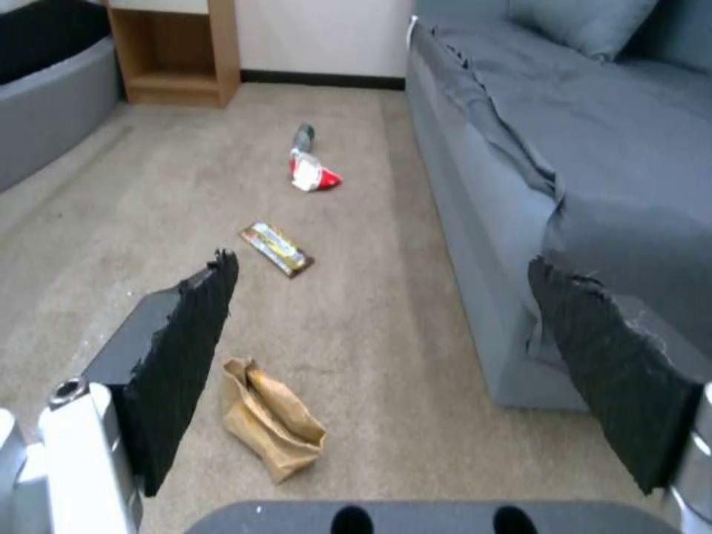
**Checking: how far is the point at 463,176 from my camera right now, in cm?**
~73.3 cm

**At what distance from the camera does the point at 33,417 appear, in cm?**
~56.0 cm

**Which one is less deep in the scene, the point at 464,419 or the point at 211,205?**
the point at 464,419

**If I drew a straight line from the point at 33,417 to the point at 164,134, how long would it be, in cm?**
~95.3 cm

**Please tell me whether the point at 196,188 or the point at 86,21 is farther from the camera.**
the point at 86,21

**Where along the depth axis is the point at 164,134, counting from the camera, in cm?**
~131.6 cm

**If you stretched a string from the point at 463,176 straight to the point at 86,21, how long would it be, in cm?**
~143.5 cm

